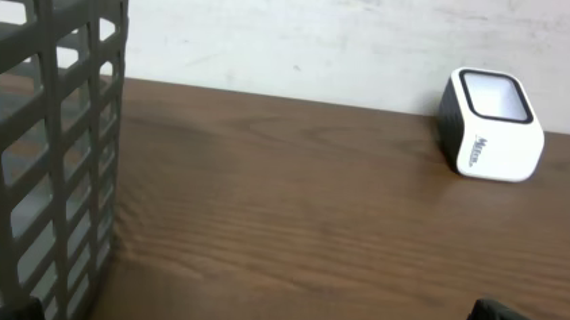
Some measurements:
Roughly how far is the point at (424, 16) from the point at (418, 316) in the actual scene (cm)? Roughly 39.7 cm in a straight line.
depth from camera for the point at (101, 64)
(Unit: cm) The depth is 20.0 cm.
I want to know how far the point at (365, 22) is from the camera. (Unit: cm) That's 57.7 cm.
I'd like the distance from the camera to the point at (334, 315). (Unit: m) It's about 0.311 m away.
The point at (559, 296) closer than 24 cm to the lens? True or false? False
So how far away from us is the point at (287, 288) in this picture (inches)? I'd estimate 12.8 in.
